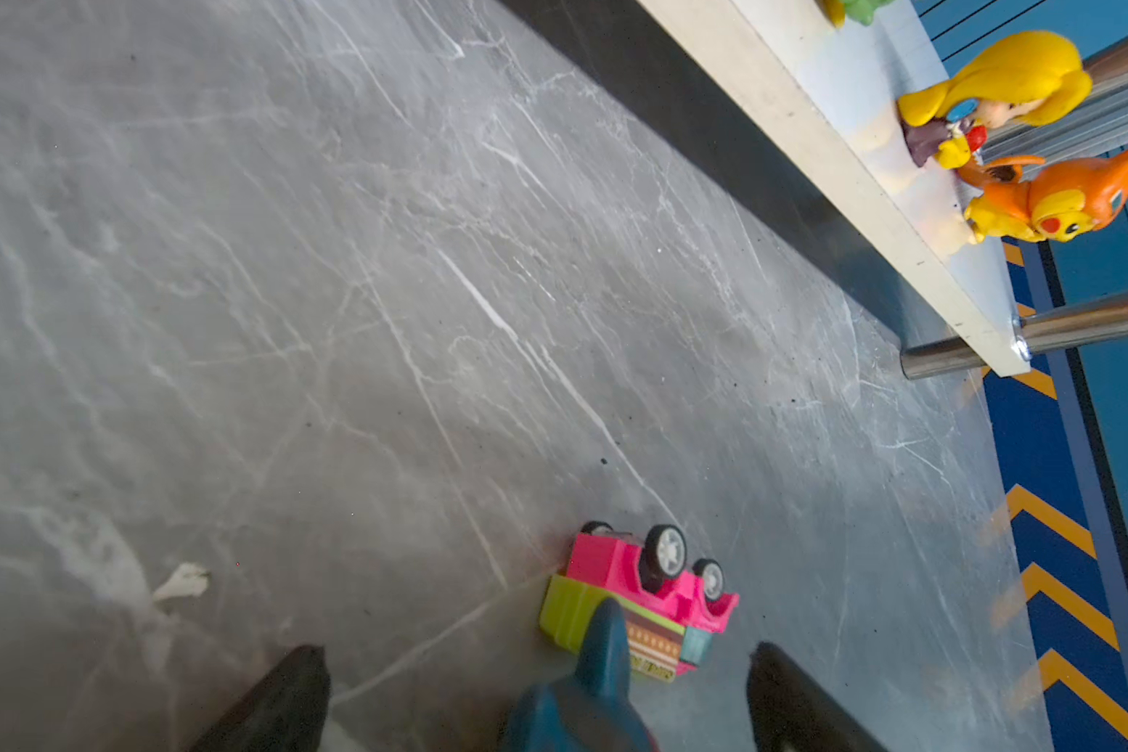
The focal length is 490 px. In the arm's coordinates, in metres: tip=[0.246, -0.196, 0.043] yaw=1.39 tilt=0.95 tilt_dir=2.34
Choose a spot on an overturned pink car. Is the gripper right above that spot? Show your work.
Overturned pink car: at (642, 592)
Going straight down, the gripper lands at: (450, 647)
Gap right in the image: about 0.040 m
Gap up in the image: about 0.010 m
Image right, in the arm's axes = (cos(yaw), sin(yaw)) = (cos(1.39), sin(1.39)) = (0.180, 0.984)
Image up, in the arm's axes = (-sin(yaw), cos(yaw)) = (-0.984, 0.180)
Move = gap right * image right + gap up * image up = 0.040 * (0.180, 0.984) + 0.010 * (-0.984, 0.180) = (-0.003, 0.041) m
Target = tip + move = (0.246, -0.196) + (-0.003, 0.041) = (0.243, -0.155) m
Length of the move = sqrt((-0.003)^2 + 0.041^2) = 0.041 m
Lined up (within 0.02 m)? 0.041 >= 0.02, so no
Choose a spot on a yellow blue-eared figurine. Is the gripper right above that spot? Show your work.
Yellow blue-eared figurine: at (573, 750)
Going straight down, the gripper lands at: (450, 647)
Gap right in the image: about 0.007 m
Gap up in the image: about -0.013 m
Image right, in the arm's axes = (cos(yaw), sin(yaw)) = (cos(1.39), sin(1.39)) = (0.180, 0.984)
Image up, in the arm's axes = (-sin(yaw), cos(yaw)) = (-0.984, 0.180)
Move = gap right * image right + gap up * image up = 0.007 * (0.180, 0.984) + (-0.013) * (-0.984, 0.180) = (0.014, 0.005) m
Target = tip + move = (0.246, -0.196) + (0.014, 0.005) = (0.260, -0.191) m
Length of the move = sqrt(0.014^2 + 0.005^2) = 0.015 m
Lined up (within 0.02 m)? 0.015 < 0.02, so yes
